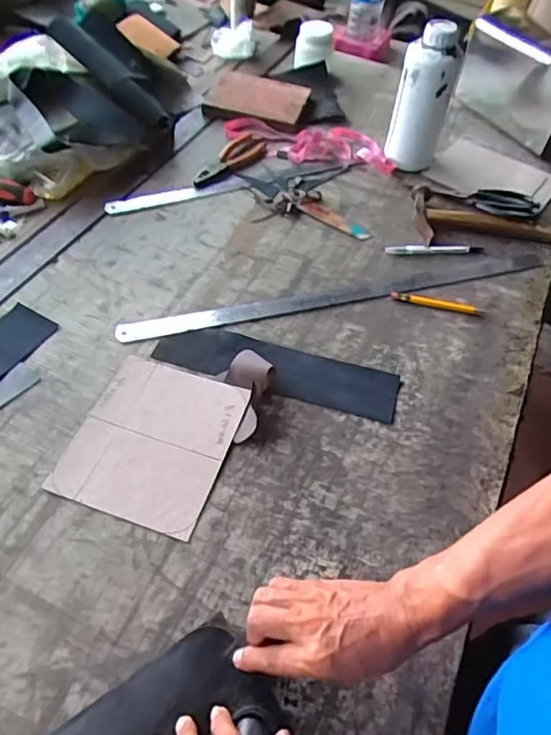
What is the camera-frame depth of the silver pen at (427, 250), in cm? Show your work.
Opposite edges: (384, 250), (482, 250)
Actual size parallel to the image plane ≈ 14.8 cm
Apparent size = 482 - 384 = 98 px
Focal length ≈ 540 px
Depth = focal length · actual size / apparent size = 540 · 14.8 / 98 = 81.6 cm
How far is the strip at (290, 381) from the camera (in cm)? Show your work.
Opposite edges: (161, 340), (396, 403)
Actual size parallel to the image plane ≈ 30.2 cm
Apparent size = √((396 - 161)² + (403 - 340)²) = 243 px
Depth = focal length · actual size / apparent size = 540 · 30.2 / 243 = 67.1 cm
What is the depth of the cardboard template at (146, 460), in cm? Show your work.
Opposite edges: (178, 369), (114, 516)
Actual size parallel to the image plane ≈ 17.8 cm
Apparent size = √((178 - 114)² + (516 - 369)²) = 160 px
Depth = focal length · actual size / apparent size = 540 · 17.8 / 160 = 60.1 cm
